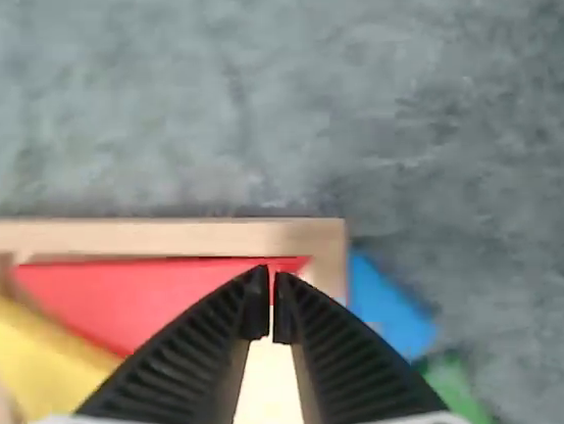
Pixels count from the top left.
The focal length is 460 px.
Which is closer to where the photo was taken from, point x=382, y=340 or point x=137, y=62? Return JSON.
=> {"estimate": "point x=382, y=340"}
Depth reading at point x=476, y=406 (centimeters)? Return JSON.
=> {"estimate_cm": 13}
need distance point x=475, y=305 to point x=335, y=249
In centimeters, please. Return JSON.
=> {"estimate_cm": 5}
Point x=137, y=62 to point x=472, y=14, how far (centimeters)? Return JSON.
=> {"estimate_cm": 10}
From where this photo was taken, how far away is point x=551, y=8 (centimeters)? Return JSON.
=> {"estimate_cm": 12}
Tell me how far into the scene point x=472, y=14 sits, measured from the camera. In centimeters, please. Return JSON.
=> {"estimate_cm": 12}
Is distance camera to point x=335, y=249 smaller than 6 cm? Return JSON.
=> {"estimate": false}
Estimate the camera's range to point x=475, y=305. In centimeters, please. Return JSON.
=> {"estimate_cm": 13}
